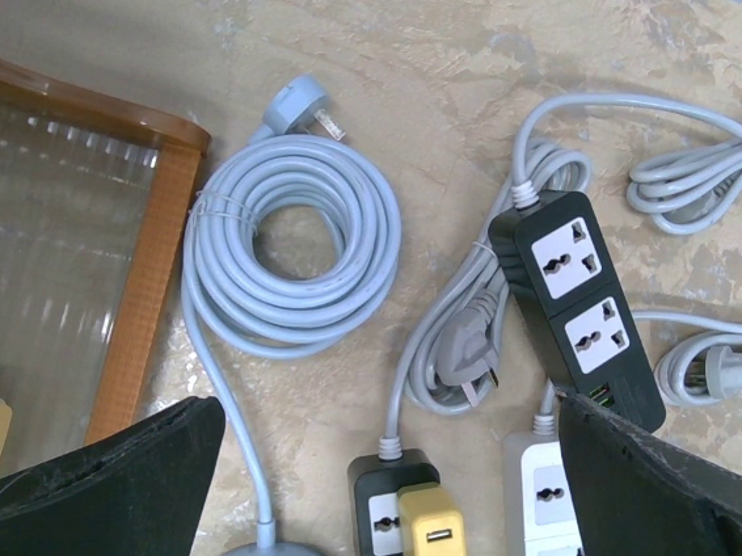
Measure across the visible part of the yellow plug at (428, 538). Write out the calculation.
Real size ~ 3.0 cm
Edge pixels: (403, 542), (464, 534)
Size in pixels = sqrt((464 - 403)**2 + (542 - 534)**2) = 62 px
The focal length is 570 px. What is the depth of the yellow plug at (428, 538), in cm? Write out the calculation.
Distance = focal length * real size / size in pixels = 570 * 3.0 / 62 = 27.6 cm
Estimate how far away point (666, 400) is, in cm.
37.1
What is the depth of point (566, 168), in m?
0.335
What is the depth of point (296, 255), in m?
0.328
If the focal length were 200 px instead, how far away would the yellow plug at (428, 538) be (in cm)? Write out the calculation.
Distance = focal length * real size / size in pixels = 200 * 3.0 / 62 = 9.7 cm
